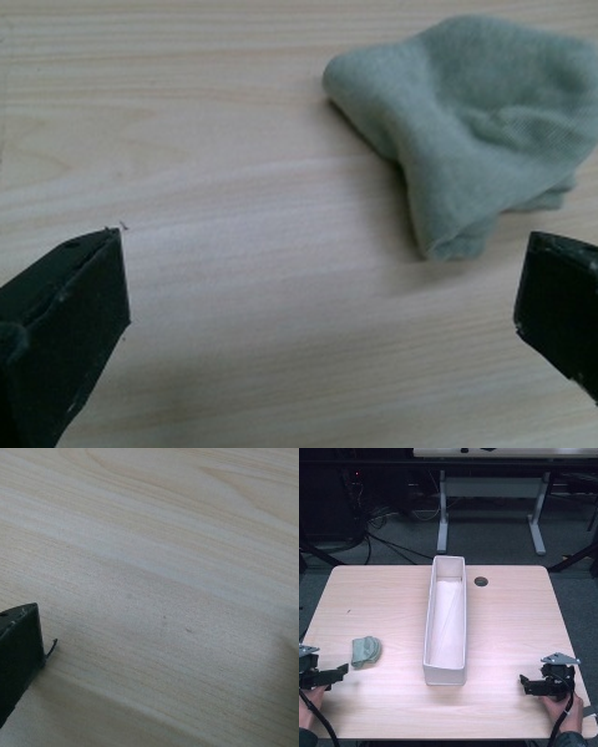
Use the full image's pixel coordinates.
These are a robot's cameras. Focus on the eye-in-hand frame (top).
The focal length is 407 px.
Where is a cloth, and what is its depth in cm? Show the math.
Pixel: (485, 120)
Edges: (434, 25), (541, 209)
Apparent size = √((541 − 434)² + (209 − 25)²) = 213 px
Actual size ≈ 8.1 cm
Distance = focal length × actual size ÷ apparent size = 407 × 8.1 ÷ 213 = 15.5 cm
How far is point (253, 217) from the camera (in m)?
0.145
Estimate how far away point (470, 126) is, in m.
0.145
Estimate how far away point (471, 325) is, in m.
0.137
